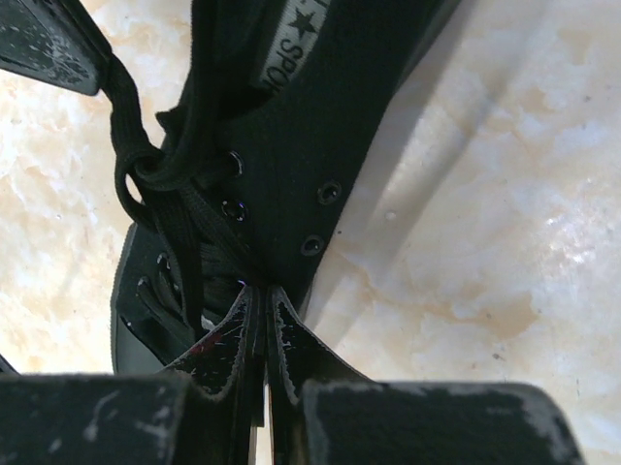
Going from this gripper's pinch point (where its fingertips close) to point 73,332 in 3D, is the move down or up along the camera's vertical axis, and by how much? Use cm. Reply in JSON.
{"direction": "down", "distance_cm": 4.7}

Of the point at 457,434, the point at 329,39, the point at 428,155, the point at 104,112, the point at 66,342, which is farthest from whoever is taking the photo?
the point at 66,342

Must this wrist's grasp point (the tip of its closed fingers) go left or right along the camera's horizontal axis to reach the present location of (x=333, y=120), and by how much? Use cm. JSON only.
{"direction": "right", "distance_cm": 2.2}

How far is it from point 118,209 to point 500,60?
0.625ft

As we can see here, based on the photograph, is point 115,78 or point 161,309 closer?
point 115,78

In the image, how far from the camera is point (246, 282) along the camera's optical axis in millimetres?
144

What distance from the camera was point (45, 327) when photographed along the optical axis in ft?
0.93

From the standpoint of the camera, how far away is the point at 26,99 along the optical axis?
22.8 cm

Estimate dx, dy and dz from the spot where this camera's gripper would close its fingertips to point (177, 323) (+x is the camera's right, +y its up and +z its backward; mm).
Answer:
(-38, -15, -17)

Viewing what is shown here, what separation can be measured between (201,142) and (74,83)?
0.05m

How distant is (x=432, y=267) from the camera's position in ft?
0.54

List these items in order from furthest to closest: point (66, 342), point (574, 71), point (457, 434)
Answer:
1. point (66, 342)
2. point (574, 71)
3. point (457, 434)

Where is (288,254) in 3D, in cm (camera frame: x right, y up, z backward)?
(-0.8, -0.7, -13.9)

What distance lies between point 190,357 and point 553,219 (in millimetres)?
126

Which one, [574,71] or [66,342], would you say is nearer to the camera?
[574,71]

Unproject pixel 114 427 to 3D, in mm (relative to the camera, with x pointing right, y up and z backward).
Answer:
(-14, -14, -29)

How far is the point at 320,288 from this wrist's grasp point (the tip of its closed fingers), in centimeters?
4.4

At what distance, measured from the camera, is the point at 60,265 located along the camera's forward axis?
10.11 inches

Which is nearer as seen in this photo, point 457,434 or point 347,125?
point 457,434

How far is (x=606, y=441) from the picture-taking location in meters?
0.16

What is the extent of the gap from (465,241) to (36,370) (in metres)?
0.32

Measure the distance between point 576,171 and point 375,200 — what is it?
0.214 feet

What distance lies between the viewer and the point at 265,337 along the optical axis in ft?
0.33

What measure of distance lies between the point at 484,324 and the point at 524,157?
0.06 m

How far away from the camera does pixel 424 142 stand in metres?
0.15

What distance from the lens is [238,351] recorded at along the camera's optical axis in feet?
0.28

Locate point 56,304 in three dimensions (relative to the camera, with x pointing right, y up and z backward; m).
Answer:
(-0.173, -0.049, -0.270)
